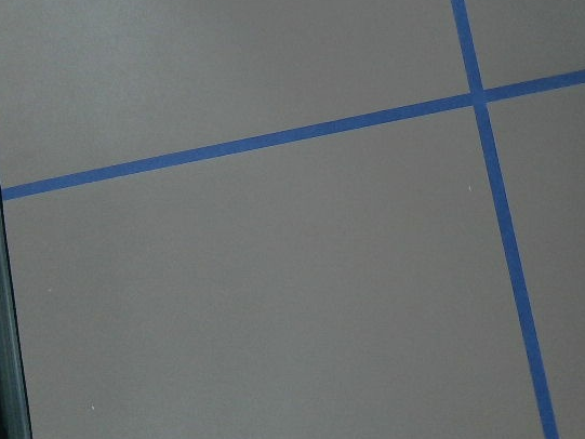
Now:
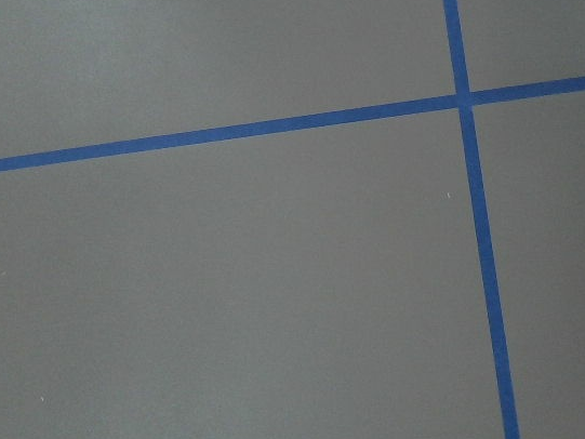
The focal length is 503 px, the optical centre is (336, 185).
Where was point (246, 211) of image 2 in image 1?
[277, 215]
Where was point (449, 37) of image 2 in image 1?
[460, 39]
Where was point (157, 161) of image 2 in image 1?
[190, 174]
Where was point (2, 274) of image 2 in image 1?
[48, 289]
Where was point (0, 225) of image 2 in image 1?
[44, 243]
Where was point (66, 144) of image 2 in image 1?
[103, 163]
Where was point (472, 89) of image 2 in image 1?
[485, 87]
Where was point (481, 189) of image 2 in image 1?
[501, 181]
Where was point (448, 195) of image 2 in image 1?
[469, 188]
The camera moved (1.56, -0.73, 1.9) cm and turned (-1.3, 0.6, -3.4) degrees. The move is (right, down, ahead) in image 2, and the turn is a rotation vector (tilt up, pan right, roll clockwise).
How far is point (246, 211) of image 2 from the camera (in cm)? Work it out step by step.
Same point in image 1: (277, 215)
Lens distortion: small
Without the rotation = (277, 215) rotated by (1.3, -0.6, 3.4) degrees = (270, 200)
Shift in x = 270 - 246 = 24 px
Pixels from centre = 270 - 336 = -66 px
Depth = (focal length * move right - pixels from centre * move ahead) / shift = (503 * 1.56 - (-66) * 1.9) / 24 = (784.68 - (-125.4)) / 24 = 910.08 / 24 = 37.9 cm
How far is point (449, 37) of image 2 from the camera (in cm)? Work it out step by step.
Same point in image 1: (460, 39)
Lens distortion: small
Without the rotation = (460, 39) rotated by (1.3, -0.6, 3.4) degrees = (464, 34)
Shift in x = 464 - 449 = 15 px
Pixels from centre = 464 - 336 = 128 px
Depth = (focal length * move right - pixels from centre * move ahead) / shift = (503 * 1.56 - 128 * 1.9) / 15 = (784.68 - 243.2) / 15 = 541.48 / 15 = 36.1 cm
